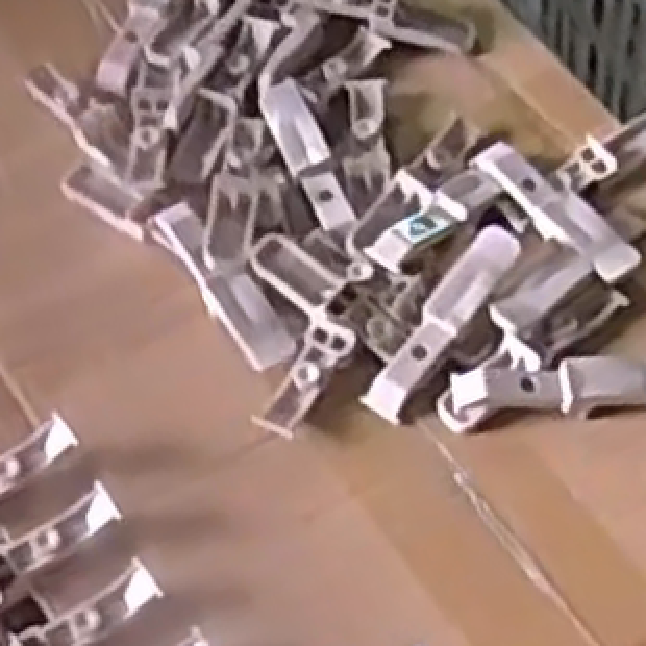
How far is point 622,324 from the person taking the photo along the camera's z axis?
0.628 m

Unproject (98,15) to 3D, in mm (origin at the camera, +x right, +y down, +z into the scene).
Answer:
(-116, -159, 756)

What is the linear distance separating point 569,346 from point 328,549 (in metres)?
0.149

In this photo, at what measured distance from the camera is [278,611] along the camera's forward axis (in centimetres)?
54.3

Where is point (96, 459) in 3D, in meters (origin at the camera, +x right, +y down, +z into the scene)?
(-0.097, 0.059, 0.597)

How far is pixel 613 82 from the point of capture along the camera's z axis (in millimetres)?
906

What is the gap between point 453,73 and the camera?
28.44 inches

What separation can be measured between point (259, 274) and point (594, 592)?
210 millimetres

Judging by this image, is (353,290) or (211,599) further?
(353,290)

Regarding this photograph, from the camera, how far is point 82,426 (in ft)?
2.017

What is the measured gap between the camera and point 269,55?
0.720m

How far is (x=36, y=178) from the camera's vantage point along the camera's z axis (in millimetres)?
701

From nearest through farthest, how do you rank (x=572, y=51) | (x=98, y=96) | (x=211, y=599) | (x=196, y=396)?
(x=211, y=599) → (x=196, y=396) → (x=98, y=96) → (x=572, y=51)

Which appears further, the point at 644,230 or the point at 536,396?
the point at 644,230

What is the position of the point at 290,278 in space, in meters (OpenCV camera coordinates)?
(-0.014, -0.020, 0.641)

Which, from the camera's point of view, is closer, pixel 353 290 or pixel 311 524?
pixel 311 524

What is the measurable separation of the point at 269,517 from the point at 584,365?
0.151 m

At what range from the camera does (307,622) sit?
539 mm

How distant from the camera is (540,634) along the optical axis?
0.541m

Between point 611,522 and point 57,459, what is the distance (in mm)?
236

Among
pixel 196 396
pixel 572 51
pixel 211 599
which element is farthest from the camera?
pixel 572 51

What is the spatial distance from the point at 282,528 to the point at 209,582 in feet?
0.122

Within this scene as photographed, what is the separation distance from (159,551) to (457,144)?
0.256 m
